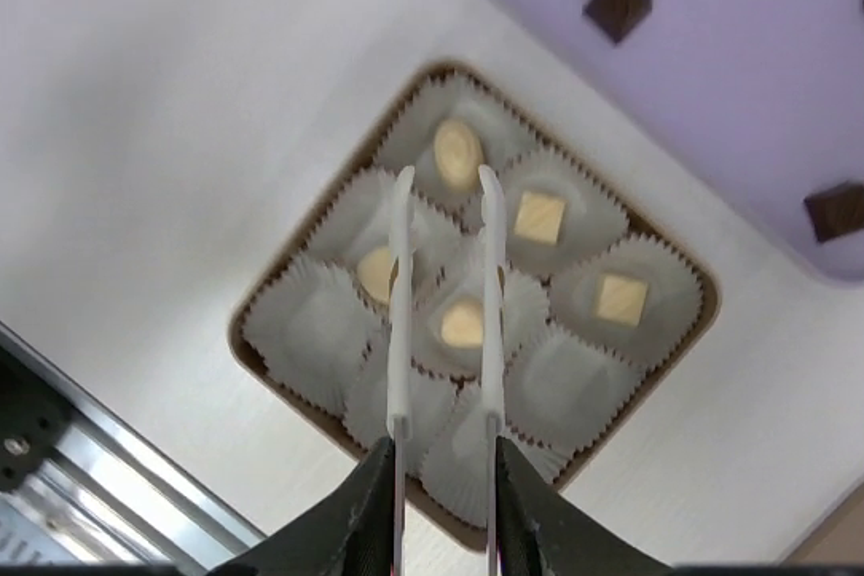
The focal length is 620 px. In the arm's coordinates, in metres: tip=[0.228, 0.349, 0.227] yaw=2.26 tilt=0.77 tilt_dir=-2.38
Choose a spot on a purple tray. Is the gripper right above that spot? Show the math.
Purple tray: pixel (764, 75)
Spot straight below the gripper: (472, 360)
Error right in the picture ≈ 0.157 m
Error up in the picture ≈ 0.151 m
Picture right, in the arm's axes = (cos(yaw), sin(yaw)) = (cos(2.26), sin(2.26)) = (-0.636, 0.772)
Picture up, in the arm's axes = (-sin(yaw), cos(yaw)) = (-0.772, -0.636)
Move = error right * picture right + error up * picture up = 0.157 * (-0.636, 0.772) + 0.151 * (-0.772, -0.636) = (-0.216, 0.025) m
Goal = tip + move = (0.228, 0.349) + (-0.216, 0.025) = (0.012, 0.374) m
Length of the move = sqrt((-0.216)^2 + 0.025^2) = 0.217 m
Lined up (within 0.02 m)? 0.217 >= 0.02, so no
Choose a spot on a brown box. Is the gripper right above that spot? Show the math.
Brown box: pixel (474, 538)
Spot straight below the gripper: (472, 360)
Error right in the picture ≈ 0.002 m
Error up in the picture ≈ -0.094 m
Picture right, in the arm's axes = (cos(yaw), sin(yaw)) = (cos(2.26), sin(2.26)) = (-0.636, 0.772)
Picture up, in the arm's axes = (-sin(yaw), cos(yaw)) = (-0.772, -0.636)
Move = error right * picture right + error up * picture up = 0.002 * (-0.636, 0.772) + (-0.094) * (-0.772, -0.636) = (0.071, 0.061) m
Goal = tip + move = (0.228, 0.349) + (0.071, 0.061) = (0.299, 0.410) m
Length of the move = sqrt(0.071^2 + 0.061^2) = 0.094 m
Lined up (within 0.02 m)? 0.094 >= 0.02, so no
